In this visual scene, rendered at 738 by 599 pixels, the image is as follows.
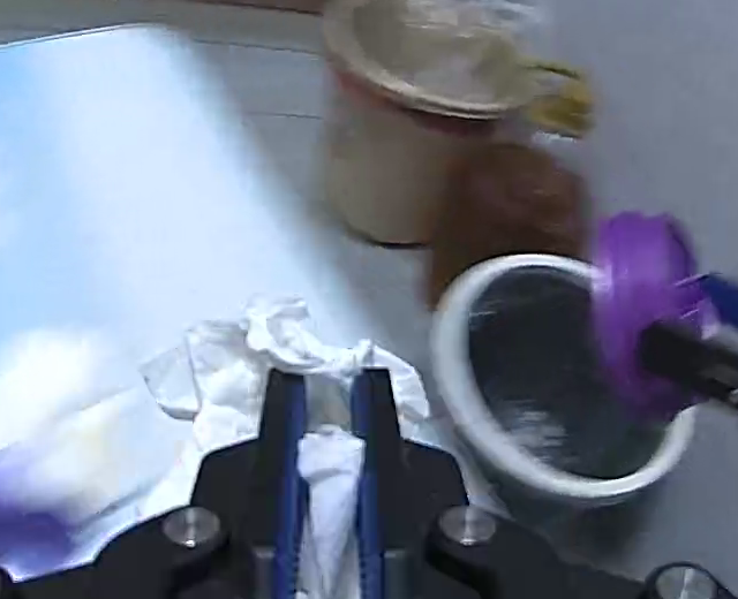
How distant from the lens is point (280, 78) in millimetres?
1168

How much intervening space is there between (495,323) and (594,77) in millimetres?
377

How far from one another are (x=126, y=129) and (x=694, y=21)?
59.2cm

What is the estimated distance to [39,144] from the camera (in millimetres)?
333

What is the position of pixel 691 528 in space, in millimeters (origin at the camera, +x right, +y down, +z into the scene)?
(333, 246, 658)

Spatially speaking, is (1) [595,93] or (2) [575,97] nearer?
(2) [575,97]

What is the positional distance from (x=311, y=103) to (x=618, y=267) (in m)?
1.00

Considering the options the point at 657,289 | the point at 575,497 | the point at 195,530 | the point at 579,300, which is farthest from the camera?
the point at 579,300

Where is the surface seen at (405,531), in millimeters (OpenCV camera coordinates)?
(5, 30, 87)

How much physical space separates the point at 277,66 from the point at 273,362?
3.742 ft

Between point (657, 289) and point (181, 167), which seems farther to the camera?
point (181, 167)

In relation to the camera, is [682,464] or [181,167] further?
[682,464]

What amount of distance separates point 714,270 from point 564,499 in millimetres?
285

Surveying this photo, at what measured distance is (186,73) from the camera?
39.6 cm

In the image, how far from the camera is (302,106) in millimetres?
1138

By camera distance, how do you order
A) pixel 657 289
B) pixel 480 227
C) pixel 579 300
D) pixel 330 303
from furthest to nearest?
pixel 480 227, pixel 579 300, pixel 330 303, pixel 657 289

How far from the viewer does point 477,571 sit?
78 millimetres

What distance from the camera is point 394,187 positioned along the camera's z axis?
0.89 m

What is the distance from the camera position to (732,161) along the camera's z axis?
61.3 cm

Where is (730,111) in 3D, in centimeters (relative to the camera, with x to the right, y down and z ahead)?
(35.5, -17.2, 61.0)

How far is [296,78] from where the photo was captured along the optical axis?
1.18 metres

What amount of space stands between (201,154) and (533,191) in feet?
1.70

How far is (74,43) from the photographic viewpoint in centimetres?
38.6
